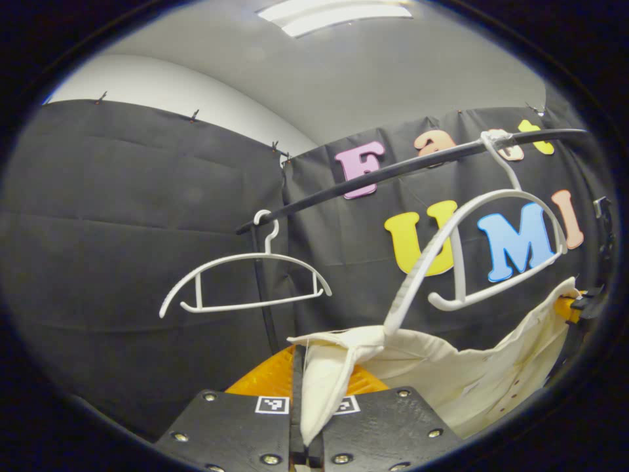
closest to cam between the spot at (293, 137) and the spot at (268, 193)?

the spot at (268, 193)

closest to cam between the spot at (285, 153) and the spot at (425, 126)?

the spot at (425, 126)

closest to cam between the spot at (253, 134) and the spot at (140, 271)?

the spot at (140, 271)

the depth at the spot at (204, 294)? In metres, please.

0.69 m

